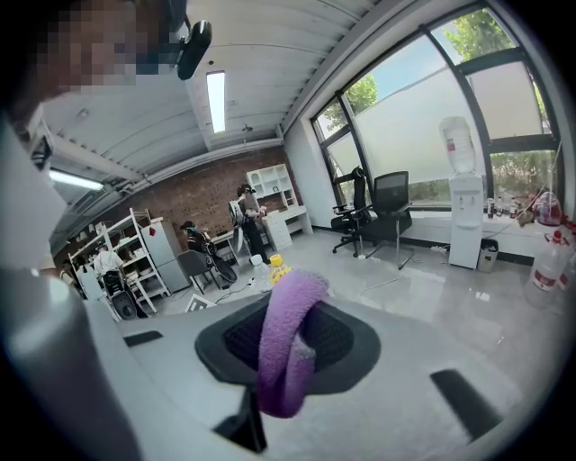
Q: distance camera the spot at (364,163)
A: 6.5 ft
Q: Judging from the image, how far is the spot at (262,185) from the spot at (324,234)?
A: 6.3 ft
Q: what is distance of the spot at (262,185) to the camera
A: 10.5 ft
